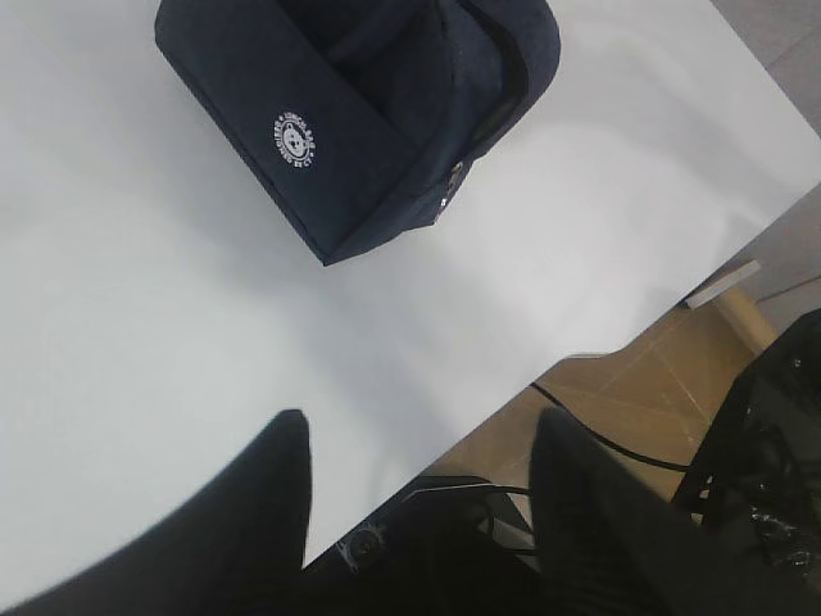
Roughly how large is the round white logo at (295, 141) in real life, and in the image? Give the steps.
Physical size ≈ 3.7 cm
Edges: (282, 114), (308, 166)
Apparent size = √((308 - 282)² + (166 - 114)²) = 58 px
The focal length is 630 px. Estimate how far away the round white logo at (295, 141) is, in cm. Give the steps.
Depth = focal length × physical size / apparent size = 630 × 3.7 / 58 = 40.2 cm
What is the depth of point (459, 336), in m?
0.49
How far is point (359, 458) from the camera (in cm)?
43.1
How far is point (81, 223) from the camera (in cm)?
42.8
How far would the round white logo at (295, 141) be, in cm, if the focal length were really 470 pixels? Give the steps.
Depth = focal length × physical size / apparent size = 470 × 3.7 / 58 = 30.0 cm
